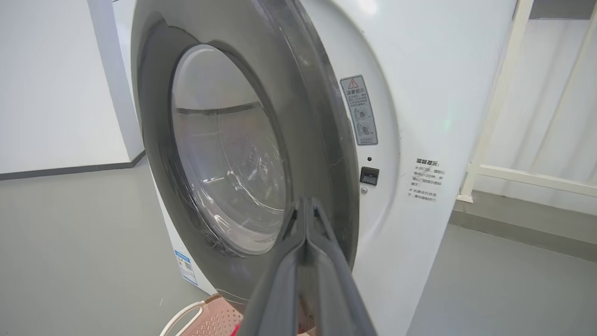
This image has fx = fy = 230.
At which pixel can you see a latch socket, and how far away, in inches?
(368,175), 11.5 in
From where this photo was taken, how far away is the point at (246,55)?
7.2 in
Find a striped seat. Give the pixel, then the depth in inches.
not visible
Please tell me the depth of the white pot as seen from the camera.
not visible
